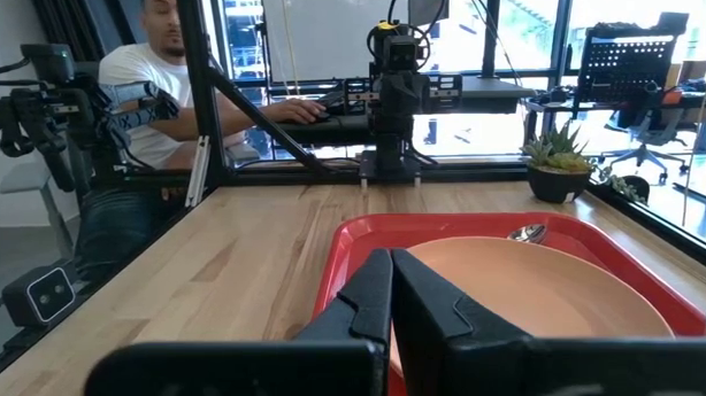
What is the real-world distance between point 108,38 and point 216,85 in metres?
2.45

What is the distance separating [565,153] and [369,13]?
2.75 meters

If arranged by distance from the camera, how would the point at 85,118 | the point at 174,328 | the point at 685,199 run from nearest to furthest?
1. the point at 174,328
2. the point at 85,118
3. the point at 685,199

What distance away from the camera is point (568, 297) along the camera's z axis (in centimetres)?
38.1

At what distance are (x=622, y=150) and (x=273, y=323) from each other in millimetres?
3782

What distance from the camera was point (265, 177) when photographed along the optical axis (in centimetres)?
78.9

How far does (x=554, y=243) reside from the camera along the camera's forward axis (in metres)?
0.50

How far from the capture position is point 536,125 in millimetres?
2479

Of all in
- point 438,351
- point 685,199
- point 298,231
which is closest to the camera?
point 438,351

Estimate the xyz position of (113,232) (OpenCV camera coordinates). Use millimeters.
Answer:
(-513, 74, 799)

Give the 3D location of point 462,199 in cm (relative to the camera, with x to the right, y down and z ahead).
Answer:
(19.9, 0.2, 67.5)

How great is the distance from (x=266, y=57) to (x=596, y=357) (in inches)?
135.40

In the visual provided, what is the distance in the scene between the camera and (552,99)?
239.1cm

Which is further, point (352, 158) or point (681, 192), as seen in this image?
point (681, 192)

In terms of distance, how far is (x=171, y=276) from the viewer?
0.47m

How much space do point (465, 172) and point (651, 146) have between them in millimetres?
3339

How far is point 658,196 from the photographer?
281.6 cm

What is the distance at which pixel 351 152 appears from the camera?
3.327 ft

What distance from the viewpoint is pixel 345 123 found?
1.09 metres

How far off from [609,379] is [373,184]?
0.73 m

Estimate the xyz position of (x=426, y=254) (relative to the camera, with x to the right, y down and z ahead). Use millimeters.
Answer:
(85, 66, 435)

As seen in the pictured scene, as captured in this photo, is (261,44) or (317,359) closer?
(317,359)

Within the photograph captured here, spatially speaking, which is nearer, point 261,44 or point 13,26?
point 13,26
